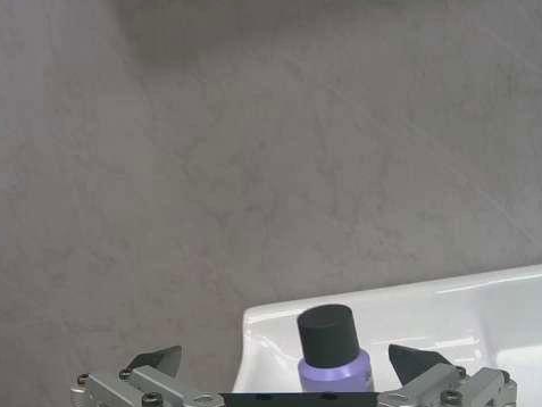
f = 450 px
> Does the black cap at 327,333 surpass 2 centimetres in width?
Yes
